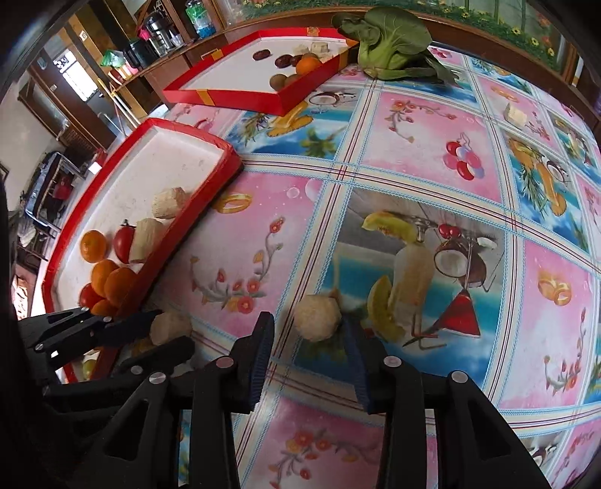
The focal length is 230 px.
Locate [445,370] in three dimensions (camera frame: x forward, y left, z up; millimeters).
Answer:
(109, -84, -67)

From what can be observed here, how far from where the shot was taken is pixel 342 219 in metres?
0.155

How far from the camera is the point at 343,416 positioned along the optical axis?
0.369 ft

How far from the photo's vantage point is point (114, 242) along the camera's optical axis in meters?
0.157

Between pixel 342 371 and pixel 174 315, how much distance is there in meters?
0.118

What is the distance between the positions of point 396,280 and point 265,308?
84mm

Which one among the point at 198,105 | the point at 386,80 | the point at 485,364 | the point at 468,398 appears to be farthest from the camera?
the point at 198,105

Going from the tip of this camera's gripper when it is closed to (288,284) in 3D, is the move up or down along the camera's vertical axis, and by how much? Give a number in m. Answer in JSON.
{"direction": "up", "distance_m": 0.020}

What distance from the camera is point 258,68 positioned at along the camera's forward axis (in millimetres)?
259

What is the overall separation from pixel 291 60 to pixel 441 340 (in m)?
0.362

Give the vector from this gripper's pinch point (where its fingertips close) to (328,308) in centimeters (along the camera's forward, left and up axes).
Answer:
(-0.9, -1.0, 1.0)

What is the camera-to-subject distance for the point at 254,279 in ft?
0.502

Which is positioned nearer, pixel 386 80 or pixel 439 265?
pixel 439 265

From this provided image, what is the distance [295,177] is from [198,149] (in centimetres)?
12.2

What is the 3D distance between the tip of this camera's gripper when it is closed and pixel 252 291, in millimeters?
45

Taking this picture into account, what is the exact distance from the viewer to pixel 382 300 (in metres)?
0.132

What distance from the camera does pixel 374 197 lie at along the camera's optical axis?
156mm

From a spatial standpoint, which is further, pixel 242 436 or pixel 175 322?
pixel 175 322

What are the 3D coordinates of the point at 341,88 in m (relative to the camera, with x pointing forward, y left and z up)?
(0.214, -0.040, 0.199)

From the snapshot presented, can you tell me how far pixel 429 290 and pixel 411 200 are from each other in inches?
2.56

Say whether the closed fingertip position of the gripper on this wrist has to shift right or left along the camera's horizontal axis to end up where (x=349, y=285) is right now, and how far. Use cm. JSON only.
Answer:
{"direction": "right", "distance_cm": 2.5}

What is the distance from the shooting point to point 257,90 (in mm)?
233

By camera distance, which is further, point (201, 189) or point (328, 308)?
point (201, 189)

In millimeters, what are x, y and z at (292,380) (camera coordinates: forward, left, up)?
(126, 8, -73)

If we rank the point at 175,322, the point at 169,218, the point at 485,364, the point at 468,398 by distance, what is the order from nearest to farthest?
the point at 468,398, the point at 485,364, the point at 175,322, the point at 169,218

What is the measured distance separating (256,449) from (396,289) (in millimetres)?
139

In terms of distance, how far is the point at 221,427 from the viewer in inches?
1.88
